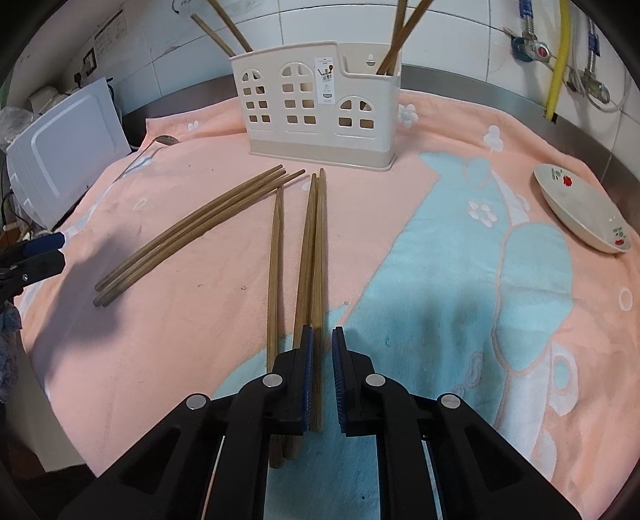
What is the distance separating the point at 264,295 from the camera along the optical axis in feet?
0.508

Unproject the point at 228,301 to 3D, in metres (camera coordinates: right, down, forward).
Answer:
(-0.060, 0.019, 0.154)

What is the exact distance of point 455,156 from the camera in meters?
0.274

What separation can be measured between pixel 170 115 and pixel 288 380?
1.957 ft

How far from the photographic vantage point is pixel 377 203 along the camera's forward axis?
0.209m

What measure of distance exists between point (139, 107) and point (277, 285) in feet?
2.185

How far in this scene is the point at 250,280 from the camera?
163 mm

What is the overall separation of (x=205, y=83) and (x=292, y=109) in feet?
0.941

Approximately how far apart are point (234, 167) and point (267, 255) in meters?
0.173

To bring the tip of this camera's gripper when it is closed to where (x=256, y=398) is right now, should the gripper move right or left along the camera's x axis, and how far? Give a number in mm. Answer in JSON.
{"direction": "left", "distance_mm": 20}

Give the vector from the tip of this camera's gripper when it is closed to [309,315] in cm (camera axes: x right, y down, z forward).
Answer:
(-0.7, -1.1, 1.5)

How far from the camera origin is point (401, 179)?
23.4 centimetres

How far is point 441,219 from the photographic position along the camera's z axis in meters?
0.192

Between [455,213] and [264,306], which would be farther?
[455,213]

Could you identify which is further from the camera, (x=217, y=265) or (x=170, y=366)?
(x=217, y=265)

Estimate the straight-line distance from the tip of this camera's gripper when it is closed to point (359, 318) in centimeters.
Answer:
2.7

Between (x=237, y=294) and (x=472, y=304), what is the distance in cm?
15.5

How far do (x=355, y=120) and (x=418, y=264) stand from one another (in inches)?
6.22

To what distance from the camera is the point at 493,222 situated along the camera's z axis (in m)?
0.188

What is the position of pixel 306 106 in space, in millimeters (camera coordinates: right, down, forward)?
(-13, -173, 215)

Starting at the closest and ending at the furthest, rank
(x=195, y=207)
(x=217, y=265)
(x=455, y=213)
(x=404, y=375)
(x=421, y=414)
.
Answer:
(x=421, y=414) < (x=404, y=375) < (x=217, y=265) < (x=455, y=213) < (x=195, y=207)

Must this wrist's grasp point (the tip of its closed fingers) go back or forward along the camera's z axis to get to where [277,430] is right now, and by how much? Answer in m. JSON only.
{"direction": "back", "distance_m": 0.068}

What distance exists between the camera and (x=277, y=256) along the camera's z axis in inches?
6.79

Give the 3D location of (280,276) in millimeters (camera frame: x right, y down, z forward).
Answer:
(-26, 3, 164)

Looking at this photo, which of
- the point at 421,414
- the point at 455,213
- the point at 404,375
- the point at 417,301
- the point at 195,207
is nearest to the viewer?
the point at 421,414

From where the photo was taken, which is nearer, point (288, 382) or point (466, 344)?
point (288, 382)

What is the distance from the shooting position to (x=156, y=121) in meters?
0.394
